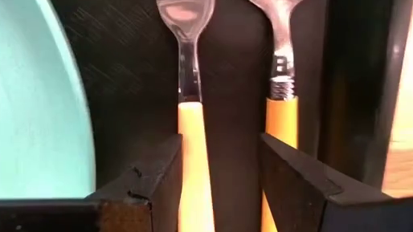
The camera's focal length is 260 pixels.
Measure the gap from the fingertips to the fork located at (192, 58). 0.039 meters.
